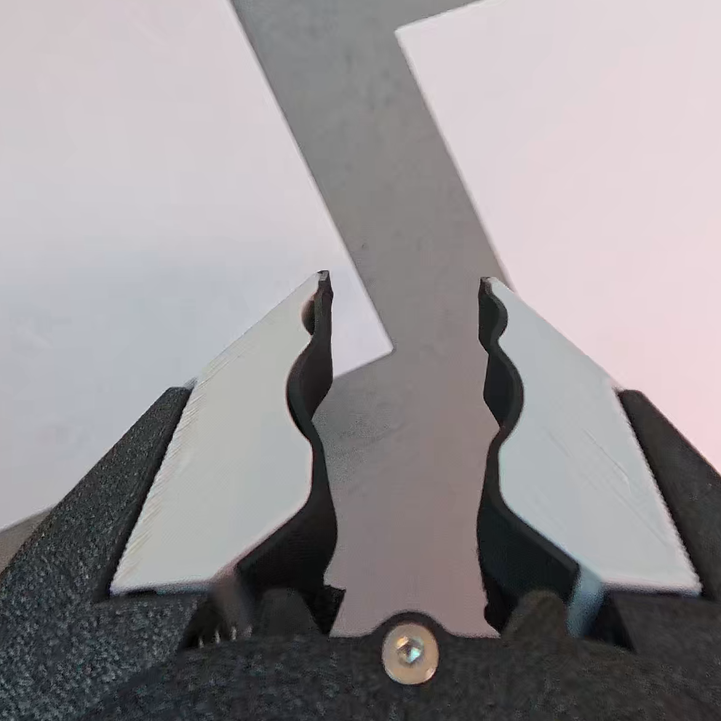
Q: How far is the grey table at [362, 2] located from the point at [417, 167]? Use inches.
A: That's roughly 3 inches.
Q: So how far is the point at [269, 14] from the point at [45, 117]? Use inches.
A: That's roughly 4 inches.
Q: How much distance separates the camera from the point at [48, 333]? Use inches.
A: Approximately 7 inches.
